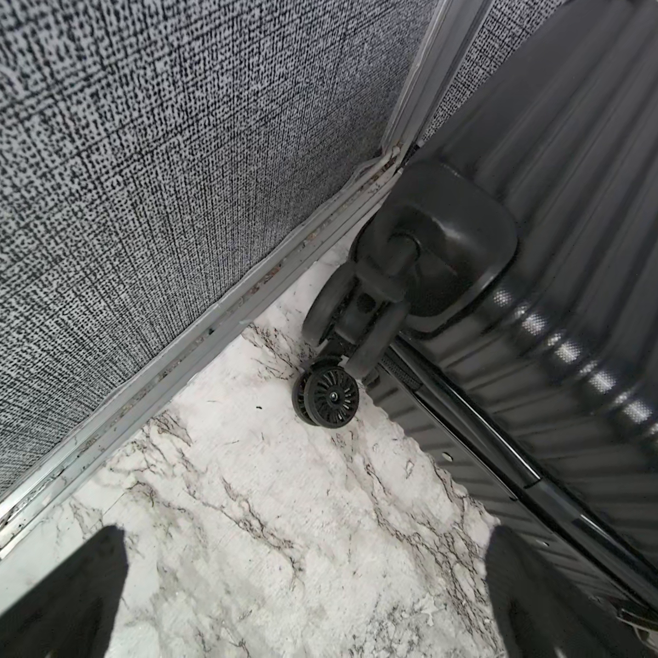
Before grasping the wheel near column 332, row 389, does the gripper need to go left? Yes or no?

No.

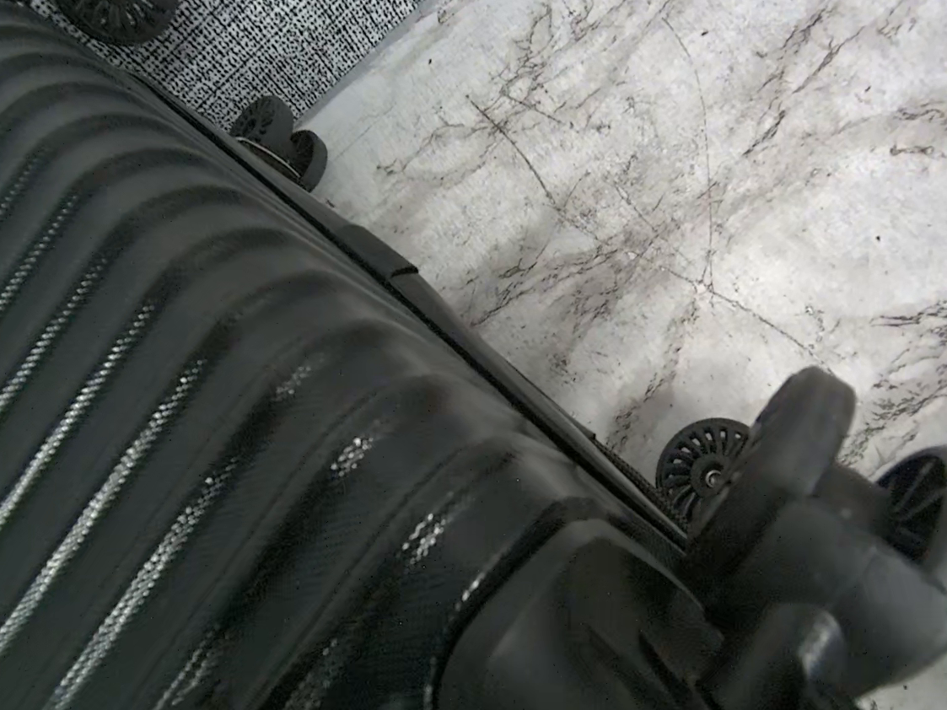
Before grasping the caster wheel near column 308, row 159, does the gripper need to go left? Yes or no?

Yes.

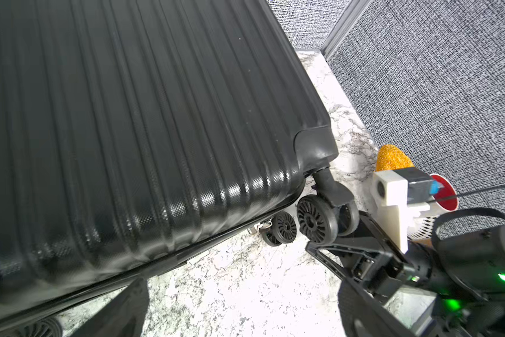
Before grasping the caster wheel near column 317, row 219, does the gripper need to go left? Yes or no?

No.

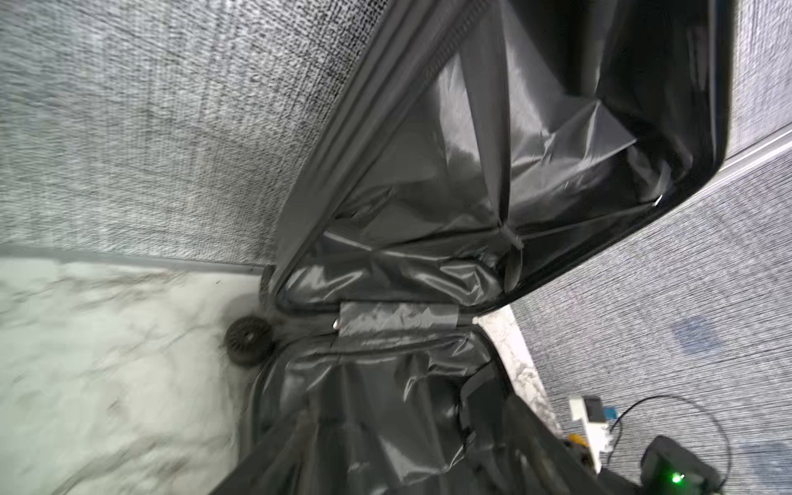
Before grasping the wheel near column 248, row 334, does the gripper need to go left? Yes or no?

Yes.

